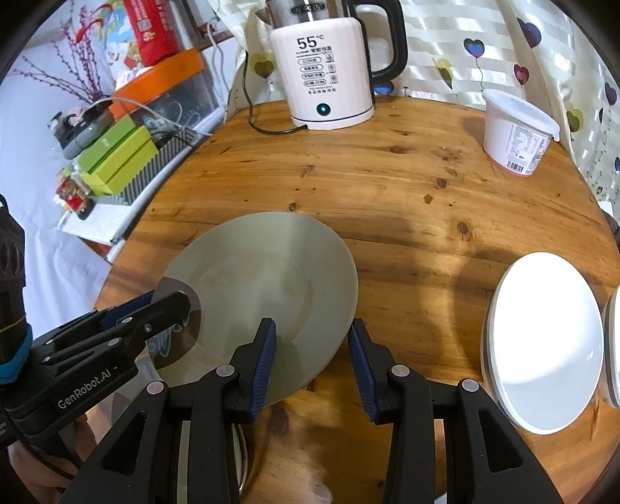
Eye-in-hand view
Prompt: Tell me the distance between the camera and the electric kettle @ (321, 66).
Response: 23.8 cm

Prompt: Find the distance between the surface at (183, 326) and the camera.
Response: 14.1 cm

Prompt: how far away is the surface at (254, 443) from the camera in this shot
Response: 13.3 cm

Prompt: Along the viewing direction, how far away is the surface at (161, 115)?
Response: 40.9 cm

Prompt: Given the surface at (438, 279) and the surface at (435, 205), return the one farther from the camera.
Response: The surface at (435, 205)

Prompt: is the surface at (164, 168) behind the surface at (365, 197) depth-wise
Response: Yep

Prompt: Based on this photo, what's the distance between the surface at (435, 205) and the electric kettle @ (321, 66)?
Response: 23.5 cm

